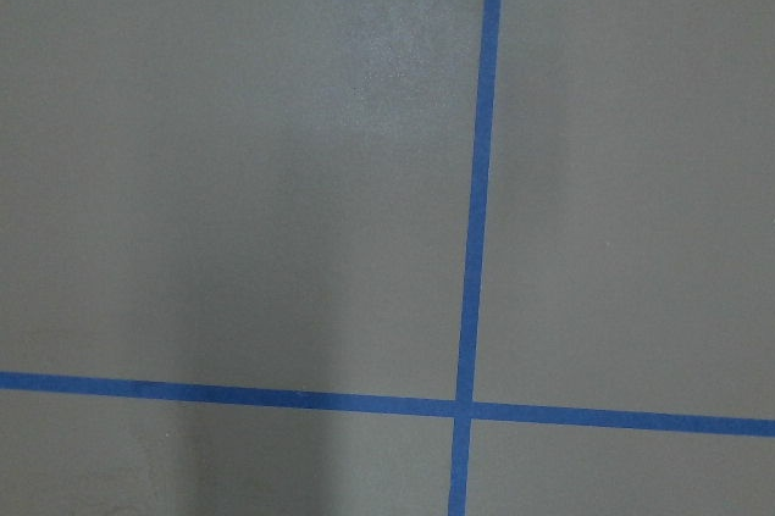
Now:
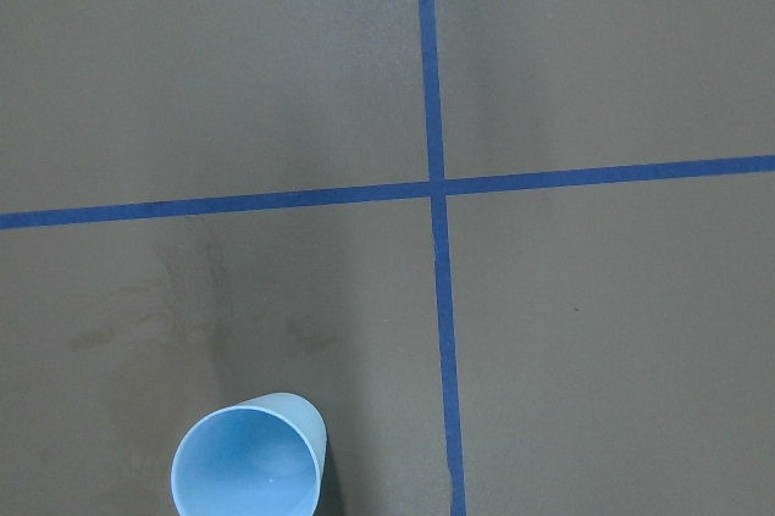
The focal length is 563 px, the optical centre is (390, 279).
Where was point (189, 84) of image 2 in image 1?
[204, 256]
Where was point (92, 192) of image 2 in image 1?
[73, 359]
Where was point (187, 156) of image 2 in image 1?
[189, 335]
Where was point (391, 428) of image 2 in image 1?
out of view
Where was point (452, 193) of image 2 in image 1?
[478, 417]
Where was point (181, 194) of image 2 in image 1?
[175, 377]
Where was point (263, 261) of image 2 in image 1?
[257, 465]
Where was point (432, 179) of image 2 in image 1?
[459, 399]
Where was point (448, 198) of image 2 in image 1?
[473, 422]
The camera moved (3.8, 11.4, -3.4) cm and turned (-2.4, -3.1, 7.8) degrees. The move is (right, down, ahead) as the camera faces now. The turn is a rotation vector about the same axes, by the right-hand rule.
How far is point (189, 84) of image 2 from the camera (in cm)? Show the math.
Match in image 1: (204, 256)
Lens distortion: small
Without the rotation = (204, 256) rotated by (2.4, 3.1, -7.8) degrees = (234, 256)
Parallax in y = 256 - 84 = 172 px
Pixels from centre = 256 - 279 = -23 px
Depth = (focal length * move down - pixels from centre * move ahead) / parallax = (563 * 11.4 - (-23) * (-3.4)) / 172 = (6418.2 - 78.2) / 172 = 6340 / 172 = 36.9 cm
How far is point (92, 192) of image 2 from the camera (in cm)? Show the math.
Match in image 1: (73, 359)
Lens distortion: small
Without the rotation = (73, 359) rotated by (2.4, 3.1, -7.8) degrees = (125, 372)
Parallax in y = 372 - 192 = 180 px
Pixels from centre = 372 - 279 = 93 px
Depth = (focal length * move down - pixels from centre * move ahead) / parallax = (563 * 11.4 - 93 * (-3.4)) / 180 = (6418.2 - (-316.2)) / 180 = 6734.4 / 180 = 37.4 cm
